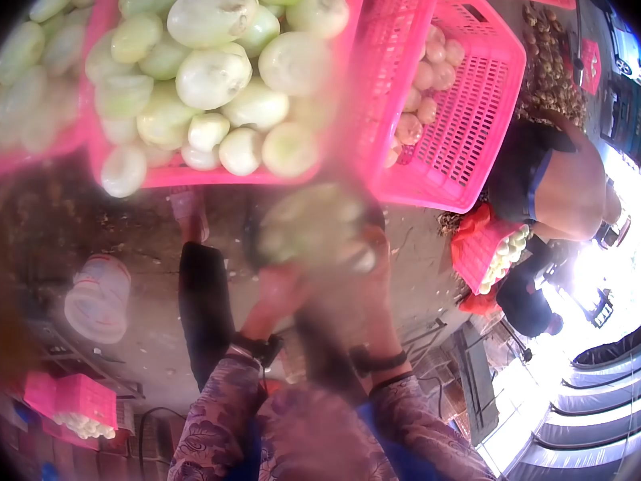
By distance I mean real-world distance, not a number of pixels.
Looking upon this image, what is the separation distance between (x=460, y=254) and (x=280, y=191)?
129.6 cm

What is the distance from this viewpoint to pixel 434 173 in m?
0.66

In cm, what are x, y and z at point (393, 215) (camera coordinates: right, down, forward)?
(33.5, -11.7, 109.1)

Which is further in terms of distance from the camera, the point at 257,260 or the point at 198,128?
the point at 257,260

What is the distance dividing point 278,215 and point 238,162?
229mm

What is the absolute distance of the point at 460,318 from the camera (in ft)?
7.52

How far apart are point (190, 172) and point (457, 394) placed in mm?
3158

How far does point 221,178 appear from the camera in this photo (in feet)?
1.10

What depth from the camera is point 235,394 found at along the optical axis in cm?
34.2

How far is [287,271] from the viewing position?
1.457 ft

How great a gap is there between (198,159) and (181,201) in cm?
43.8

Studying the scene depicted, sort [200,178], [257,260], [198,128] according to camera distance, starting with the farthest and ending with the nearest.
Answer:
[257,260], [200,178], [198,128]

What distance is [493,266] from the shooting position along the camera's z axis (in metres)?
1.21

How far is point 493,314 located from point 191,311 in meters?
2.98

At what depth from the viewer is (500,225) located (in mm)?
1068

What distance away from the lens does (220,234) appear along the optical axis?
2.749ft

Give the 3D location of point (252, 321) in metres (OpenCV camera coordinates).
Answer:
(-0.126, 0.150, 0.427)

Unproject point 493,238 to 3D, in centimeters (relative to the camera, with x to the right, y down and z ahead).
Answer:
(93.0, -1.8, 109.0)

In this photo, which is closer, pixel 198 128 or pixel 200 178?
pixel 198 128

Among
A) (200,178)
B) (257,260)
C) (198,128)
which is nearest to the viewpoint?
(198,128)

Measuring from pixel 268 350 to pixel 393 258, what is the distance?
96.3cm

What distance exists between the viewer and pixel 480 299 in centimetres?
172.9
